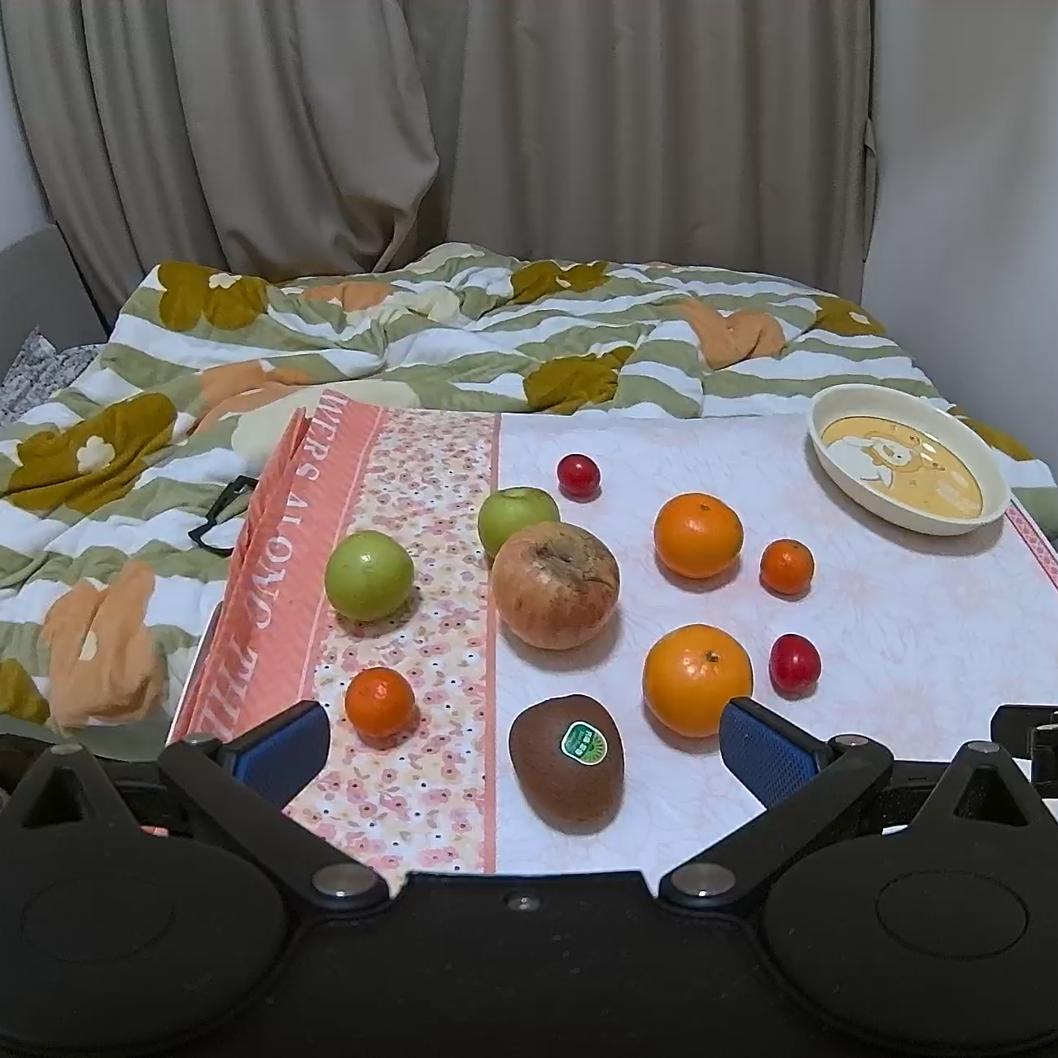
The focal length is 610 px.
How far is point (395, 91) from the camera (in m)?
1.005
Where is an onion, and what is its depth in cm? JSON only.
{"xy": [557, 583], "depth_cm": 31.1}
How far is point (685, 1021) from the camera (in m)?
0.041
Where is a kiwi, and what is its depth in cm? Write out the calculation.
Position in the image: (566, 762)
Edge pixels: (516, 776), (624, 756)
Apparent span = sqrt((624 - 516)**2 + (776 - 756)**2) = 110 px
True span ~ 5.1 cm
Depth = focal length * true span / apparent span = 610 * 5.1 / 110 = 28.3 cm
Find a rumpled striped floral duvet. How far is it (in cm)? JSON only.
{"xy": [400, 343], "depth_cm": 100.6}
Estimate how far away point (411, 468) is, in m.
0.482
